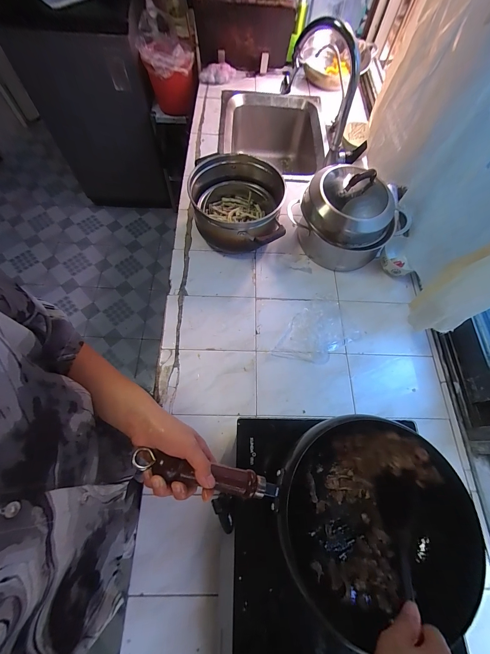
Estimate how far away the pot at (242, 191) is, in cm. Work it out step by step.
Opposite edges: (236, 153), (236, 253)
Physical size ≈ 26.8 cm
Apparent size = 253 - 153 = 100 px
Focal length ≈ 270 px
Distance from the camera = focal length * physical size / apparent size = 270 * 26.8 / 100 = 72.4 cm
